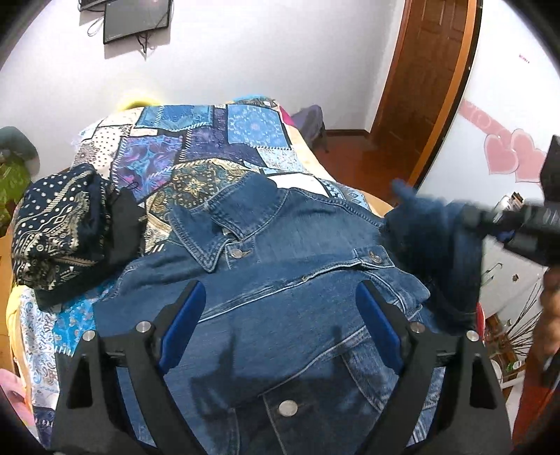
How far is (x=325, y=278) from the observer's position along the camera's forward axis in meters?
0.226

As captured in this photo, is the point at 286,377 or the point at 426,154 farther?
the point at 426,154

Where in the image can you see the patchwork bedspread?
(196, 147)

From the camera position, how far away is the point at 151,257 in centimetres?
25.7

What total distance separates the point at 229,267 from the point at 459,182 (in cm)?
124.9

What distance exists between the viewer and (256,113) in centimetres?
66.4

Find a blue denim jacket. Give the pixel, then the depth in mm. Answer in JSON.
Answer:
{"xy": [280, 279], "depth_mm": 234}

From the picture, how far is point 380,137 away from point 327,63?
0.959 m

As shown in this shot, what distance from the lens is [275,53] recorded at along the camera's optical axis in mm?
1121

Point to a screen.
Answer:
(136, 19)

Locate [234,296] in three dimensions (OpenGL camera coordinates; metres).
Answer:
(-0.051, -0.078, -0.227)

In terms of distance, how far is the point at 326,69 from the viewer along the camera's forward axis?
1361 mm

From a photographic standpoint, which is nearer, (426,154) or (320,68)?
(426,154)

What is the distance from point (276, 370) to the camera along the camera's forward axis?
16.2 cm

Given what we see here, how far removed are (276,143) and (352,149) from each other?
4.730 ft

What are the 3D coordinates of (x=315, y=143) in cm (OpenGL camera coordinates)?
(27.1, 64.1, -156.5)

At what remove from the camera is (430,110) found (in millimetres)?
1299

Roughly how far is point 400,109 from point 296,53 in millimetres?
1088

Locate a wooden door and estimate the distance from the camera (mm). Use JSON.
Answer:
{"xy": [426, 81], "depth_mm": 1187}

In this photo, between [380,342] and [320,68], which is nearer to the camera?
[380,342]

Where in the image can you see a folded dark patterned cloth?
[60,228]

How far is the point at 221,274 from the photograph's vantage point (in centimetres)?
26.2

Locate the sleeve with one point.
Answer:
(430,237)
